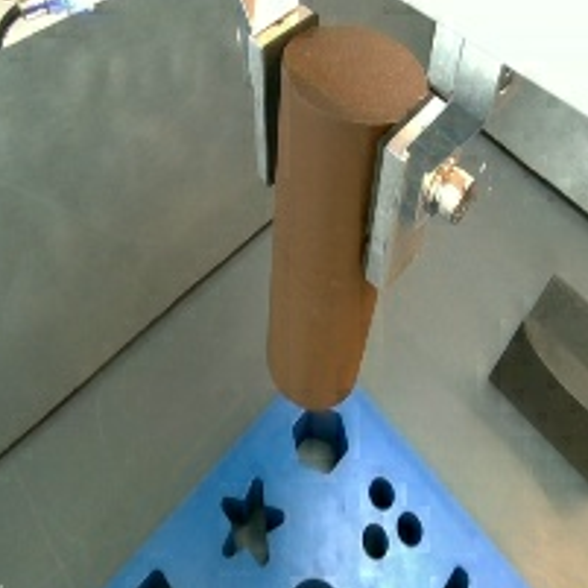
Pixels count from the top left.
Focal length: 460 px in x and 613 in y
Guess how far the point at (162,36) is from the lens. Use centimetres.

43.1

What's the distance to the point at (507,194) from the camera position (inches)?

21.6

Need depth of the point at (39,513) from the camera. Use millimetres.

365

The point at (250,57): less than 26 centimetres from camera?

Yes

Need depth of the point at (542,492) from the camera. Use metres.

0.388

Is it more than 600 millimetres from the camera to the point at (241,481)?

No

